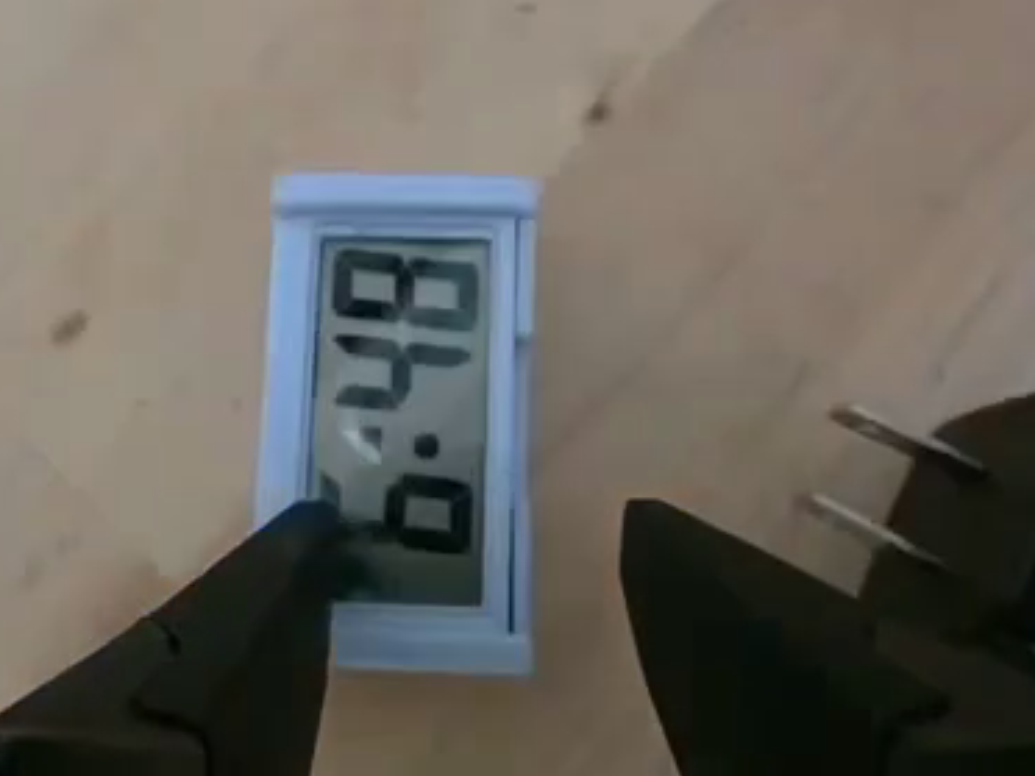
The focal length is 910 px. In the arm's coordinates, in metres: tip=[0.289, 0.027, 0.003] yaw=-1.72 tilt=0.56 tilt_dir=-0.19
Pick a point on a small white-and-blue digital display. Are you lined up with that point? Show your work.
Small white-and-blue digital display: at (402, 424)
Where the gripper would land: (468, 531)
Offset right in the image ≈ -0.008 m
Offset up in the image ≈ 0.013 m
Image right, in the arm's axes = (cos(yaw), sin(yaw)) = (cos(-1.72), sin(-1.72)) = (-0.149, -0.989)
Image up, in the arm's axes = (-sin(yaw), cos(yaw)) = (0.989, -0.149)
Move = offset right × image right + offset up × image up = -0.008 × (-0.149, -0.989) + 0.013 × (0.989, -0.149) = (0.014, 0.006) m
New position = tip + move = (0.289, 0.027) + (0.014, 0.006) = (0.303, 0.033) m
Distance to move = √(0.014² + 0.006²) = 0.015 m
Lined up (within 0.02 m)? 0.015 < 0.02, so yes
